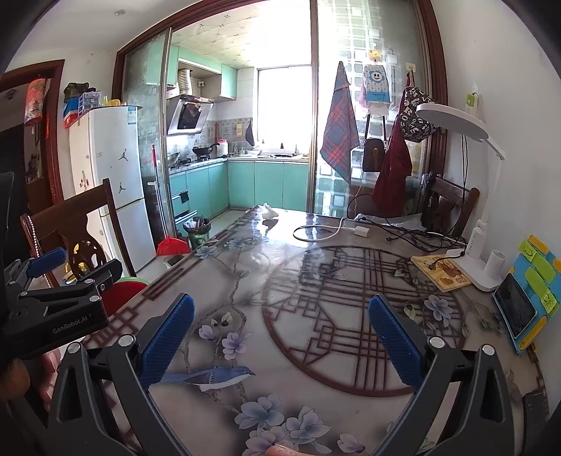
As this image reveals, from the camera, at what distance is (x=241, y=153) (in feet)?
10.263

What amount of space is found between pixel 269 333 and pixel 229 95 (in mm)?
3452

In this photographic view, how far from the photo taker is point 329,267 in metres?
0.489

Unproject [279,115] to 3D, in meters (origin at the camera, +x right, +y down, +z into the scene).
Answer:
(-0.026, -1.818, 2.877)

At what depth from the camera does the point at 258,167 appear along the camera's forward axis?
278.6 cm

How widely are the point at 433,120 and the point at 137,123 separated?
84.12 inches

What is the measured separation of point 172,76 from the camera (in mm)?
1624

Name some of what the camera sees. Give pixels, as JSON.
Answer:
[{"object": "tablet stand", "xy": [536, 282]}]

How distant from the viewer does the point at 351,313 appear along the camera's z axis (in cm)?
35.3

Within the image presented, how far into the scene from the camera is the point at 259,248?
565 millimetres

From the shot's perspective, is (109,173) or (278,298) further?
(109,173)

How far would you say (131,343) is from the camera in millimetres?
63

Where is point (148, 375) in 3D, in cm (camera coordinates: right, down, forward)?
(-5.2, 5.5, 6.0)

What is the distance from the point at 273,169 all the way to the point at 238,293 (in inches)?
100.26

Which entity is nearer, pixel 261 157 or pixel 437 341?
pixel 437 341

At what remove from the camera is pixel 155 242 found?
187.2cm

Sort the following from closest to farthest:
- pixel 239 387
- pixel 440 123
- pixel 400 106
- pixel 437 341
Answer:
1. pixel 437 341
2. pixel 239 387
3. pixel 440 123
4. pixel 400 106

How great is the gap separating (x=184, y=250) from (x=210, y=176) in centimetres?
117.7
